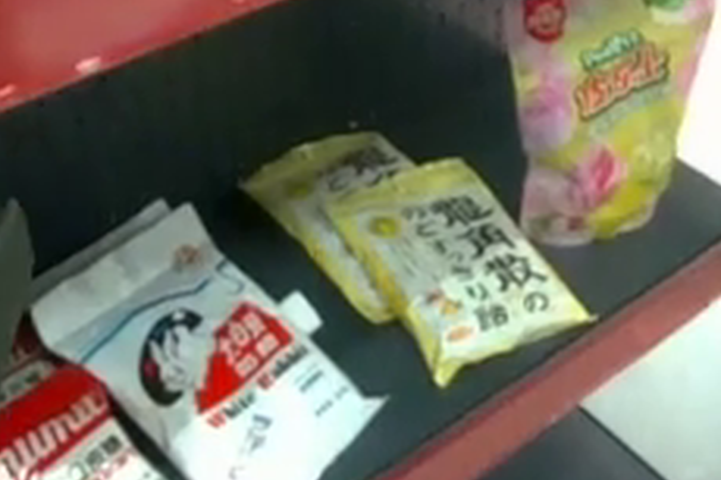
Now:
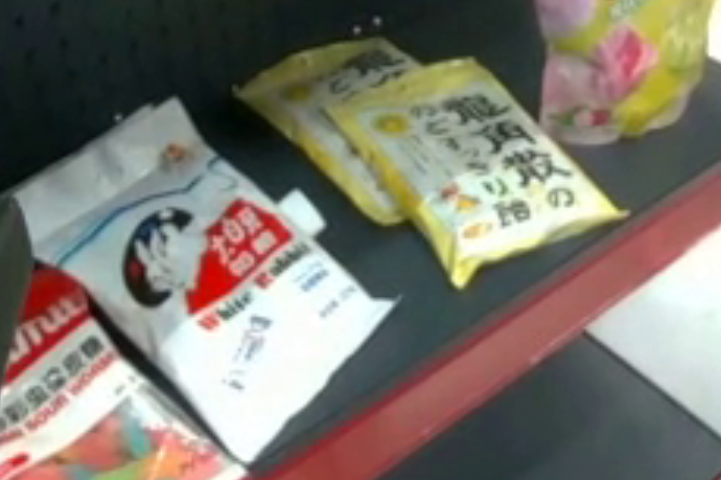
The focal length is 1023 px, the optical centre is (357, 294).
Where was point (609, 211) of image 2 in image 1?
[580, 315]
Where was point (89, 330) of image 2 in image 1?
[109, 430]
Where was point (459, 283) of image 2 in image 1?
[441, 383]
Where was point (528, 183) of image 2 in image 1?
[506, 288]
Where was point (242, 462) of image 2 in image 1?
out of view
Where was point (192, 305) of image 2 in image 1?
[201, 404]
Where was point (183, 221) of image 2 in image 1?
[193, 322]
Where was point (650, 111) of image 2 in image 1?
[620, 217]
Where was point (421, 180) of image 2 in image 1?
[410, 283]
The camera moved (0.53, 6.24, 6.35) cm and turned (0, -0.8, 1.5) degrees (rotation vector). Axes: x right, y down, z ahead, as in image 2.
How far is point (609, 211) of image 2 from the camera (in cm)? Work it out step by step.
In image 1: (580, 315)
Lens distortion: small
Without the rotation = (580, 315) rotated by (0, 0.8, -1.5) degrees = (595, 309)
Parallax in y = 309 − 211 = 98 px
Pixels from centre = 309 − 294 = 15 px
Depth = (focal length × move down − pixels from centre × move ahead) / parallax = (1023 × 6.24 − 15 × 6.35) / 98 = (6383.52 − 95.25) / 98 = 6288.27 / 98 = 64.2 cm
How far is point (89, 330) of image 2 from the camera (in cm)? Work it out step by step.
In image 1: (109, 430)
Lens distortion: small
Without the rotation = (109, 430) rotated by (0, 0.8, -1.5) degrees = (128, 436)
Parallax in y = 436 − 330 = 106 px
Pixels from centre = 436 − 294 = 142 px
Depth = (focal length × move down − pixels from centre × move ahead) / parallax = (1023 × 6.24 − 142 × 6.35) / 106 = (6383.52 − 901.7) / 106 = 5481.82 / 106 = 51.7 cm
